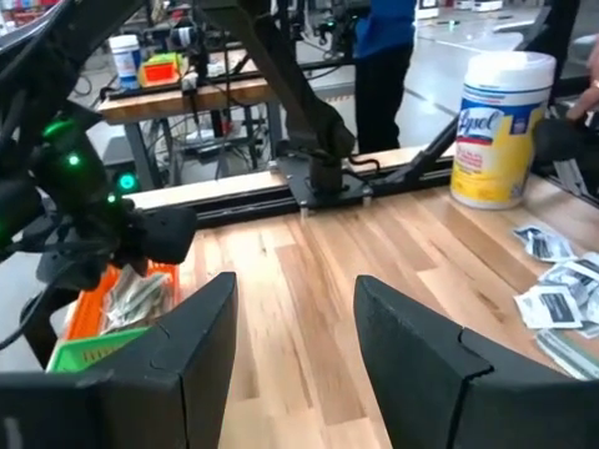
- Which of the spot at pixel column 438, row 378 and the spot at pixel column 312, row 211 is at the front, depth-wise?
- the spot at pixel column 438, row 378
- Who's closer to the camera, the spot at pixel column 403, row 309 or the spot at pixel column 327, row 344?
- the spot at pixel column 403, row 309
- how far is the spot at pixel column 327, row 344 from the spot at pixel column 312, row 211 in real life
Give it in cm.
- 27.8 centimetres
